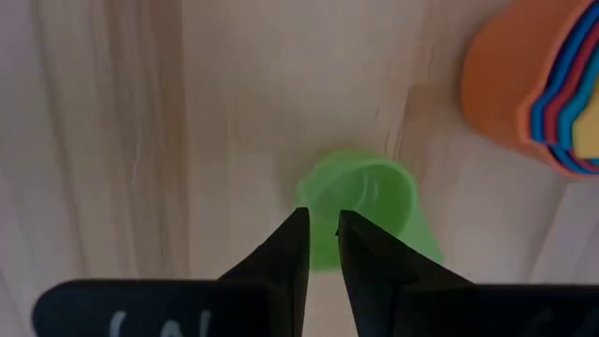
Input: How far is the green measuring cup at 360,202 from where the picture was taken? Use inches. Leave out the unit.
Output: 6.1
Input: For this frame, decide whether the end effector is aligned with the green measuring cup at 360,202 to within 0.48 inches. Return a boolean.
Output: False
